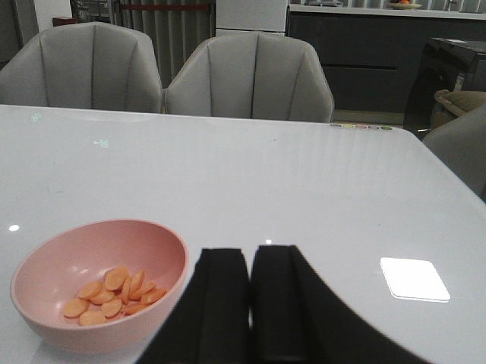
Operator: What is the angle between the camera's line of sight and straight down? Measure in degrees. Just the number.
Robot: 63
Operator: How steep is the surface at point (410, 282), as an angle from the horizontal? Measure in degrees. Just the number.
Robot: 1
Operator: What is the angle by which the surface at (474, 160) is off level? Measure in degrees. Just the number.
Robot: 74
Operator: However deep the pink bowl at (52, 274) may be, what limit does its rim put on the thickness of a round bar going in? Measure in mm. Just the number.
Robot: 131
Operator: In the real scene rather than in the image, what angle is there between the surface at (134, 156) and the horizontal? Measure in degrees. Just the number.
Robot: 0
